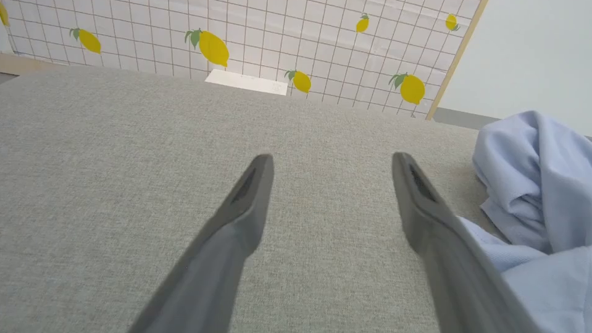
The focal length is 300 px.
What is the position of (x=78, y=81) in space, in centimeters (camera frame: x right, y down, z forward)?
(-24.1, -9.5, 34.0)

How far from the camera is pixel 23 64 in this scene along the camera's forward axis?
0.90 m

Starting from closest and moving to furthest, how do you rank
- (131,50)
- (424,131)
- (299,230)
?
1. (299,230)
2. (424,131)
3. (131,50)

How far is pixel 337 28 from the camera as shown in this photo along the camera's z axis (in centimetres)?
77.4

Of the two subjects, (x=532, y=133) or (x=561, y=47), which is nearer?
(x=532, y=133)

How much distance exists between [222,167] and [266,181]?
16.4 cm

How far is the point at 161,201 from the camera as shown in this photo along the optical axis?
0.22 metres

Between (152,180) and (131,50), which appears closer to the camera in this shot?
(152,180)

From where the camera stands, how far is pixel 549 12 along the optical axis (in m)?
0.86

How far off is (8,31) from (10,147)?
2.947 feet

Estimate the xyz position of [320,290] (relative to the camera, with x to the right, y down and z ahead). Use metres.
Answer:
(0.015, 0.076, 0.190)

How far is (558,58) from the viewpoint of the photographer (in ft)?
3.14

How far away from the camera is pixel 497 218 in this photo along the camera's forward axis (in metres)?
0.24

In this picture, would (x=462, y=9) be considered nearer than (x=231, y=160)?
No

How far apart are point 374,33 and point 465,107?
58.0 centimetres

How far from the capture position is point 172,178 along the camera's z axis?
0.778ft

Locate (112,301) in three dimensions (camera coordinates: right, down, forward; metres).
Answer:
(-0.096, 0.070, 0.168)

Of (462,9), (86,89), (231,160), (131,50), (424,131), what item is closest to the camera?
(231,160)

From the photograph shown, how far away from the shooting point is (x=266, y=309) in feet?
0.58

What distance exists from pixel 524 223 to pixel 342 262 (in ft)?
0.49

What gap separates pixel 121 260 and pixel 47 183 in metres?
0.09

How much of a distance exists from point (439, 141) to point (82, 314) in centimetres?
35.7

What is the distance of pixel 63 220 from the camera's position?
0.651 feet
